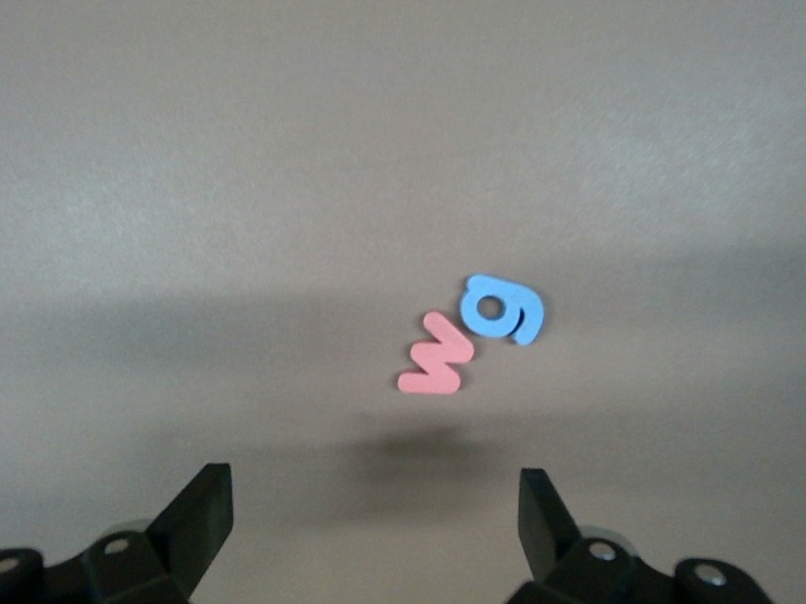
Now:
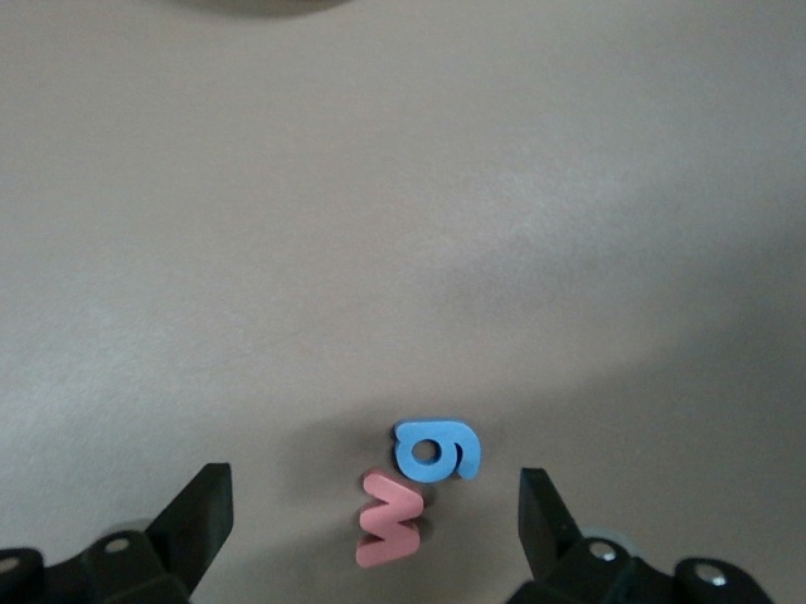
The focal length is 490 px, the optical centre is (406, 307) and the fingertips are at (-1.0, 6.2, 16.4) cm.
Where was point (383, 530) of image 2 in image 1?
[430, 365]
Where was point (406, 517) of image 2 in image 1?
[453, 360]
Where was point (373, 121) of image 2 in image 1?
out of view
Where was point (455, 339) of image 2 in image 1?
[551, 209]
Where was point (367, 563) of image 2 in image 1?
[407, 389]
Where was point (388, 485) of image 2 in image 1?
[446, 327]
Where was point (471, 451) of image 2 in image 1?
[533, 319]
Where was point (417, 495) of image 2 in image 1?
[470, 344]
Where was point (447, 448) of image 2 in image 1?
[511, 310]
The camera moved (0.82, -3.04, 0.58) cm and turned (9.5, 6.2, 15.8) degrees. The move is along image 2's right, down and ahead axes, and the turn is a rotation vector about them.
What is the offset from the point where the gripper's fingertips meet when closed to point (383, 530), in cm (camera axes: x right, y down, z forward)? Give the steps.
Same point in image 1: (430, 365)
Lens distortion: small
Without the rotation = (430, 365) rotated by (-9.5, -6.2, -15.8) degrees = (404, 447)
Disparity in y = 447 − 530 = -83 px
Pixels from centre = 447 − 307 = 140 px
Depth = (focal length × move down − pixels from centre × move ahead) / disparity = (490 × (-3.04) − 140 × 0.58) / (-83) = (-1489.6 − 81.2) / (-83) = -1570.8 / (-83) = 18.9 cm
Right of the camera = (x − centre x) × depth / focal length = (383 − 406) × 18.9 / 490 = -0.9 cm
Down from the camera = (y − centre y) × depth / focal length = (530 − 307) × 18.9 / 490 = 8.6 cm
From the fingertips = (right, down, depth) − fingertips = (-0.9, 8.6, 18.9) − (-1.0, 6.2, 16.4) = (0.1, 2.4, 2.5) cm
Would closing now pinch that exact spot? no
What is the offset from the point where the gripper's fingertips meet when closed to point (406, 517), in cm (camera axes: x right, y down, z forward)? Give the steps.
Same point in image 1: (453, 360)
Lens distortion: small
Without the rotation = (453, 360) rotated by (-9.5, -6.2, -15.8) degrees = (425, 435)
Disparity in y = 435 − 517 = -82 px
Pixels from centre = 435 − 307 = 128 px
Depth = (focal length × move down − pixels from centre × move ahead) / disparity = (490 × (-3.04) − 128 × 0.58) / (-82) = (-1489.6 − 74.24) / (-82) = -1563.84 / (-82) = 19.1 cm
Right of the camera = (x − centre x) × depth / focal length = (406 − 406) × 19.1 / 490 = 0.0 cm
Down from the camera = (y − centre y) × depth / focal length = (517 − 307) × 19.1 / 490 = 8.2 cm
From the fingertips = (right, down, depth) − fingertips = (0.0, 8.2, 19.1) − (-1.0, 6.2, 16.4) = (1.0, 2.0, 2.7) cm
Would closing now pinch that exact spot? no
